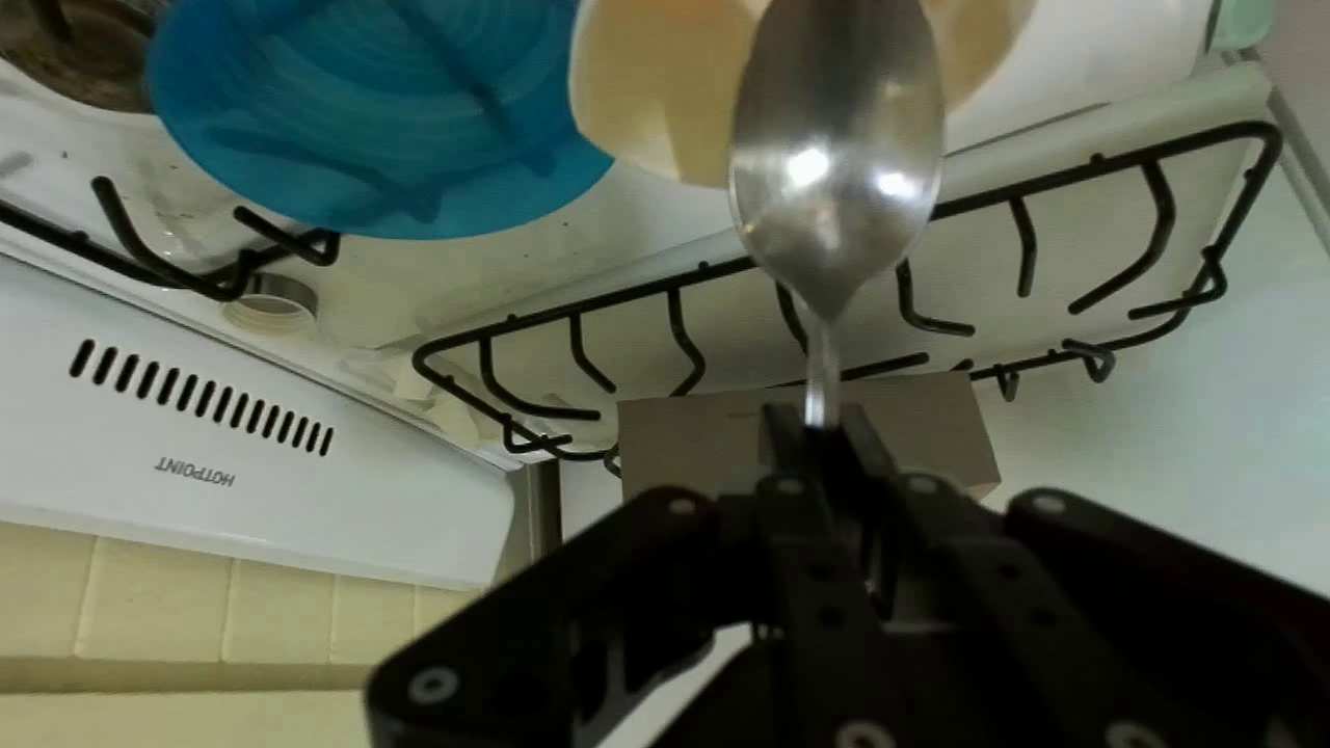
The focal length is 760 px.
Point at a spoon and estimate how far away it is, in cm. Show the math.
Pixel: (838, 177)
Edge pixels: (732, 209), (929, 215)
Apparent span = sqrt((929 - 732)**2 + (215 - 209)**2) = 197 px
Physical span ~ 4.1 cm
Depth = focal length * physical span / apparent span = 760 * 4.1 / 197 = 15.8 cm
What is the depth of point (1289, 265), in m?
0.540
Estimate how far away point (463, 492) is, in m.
0.610
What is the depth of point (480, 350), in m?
0.429
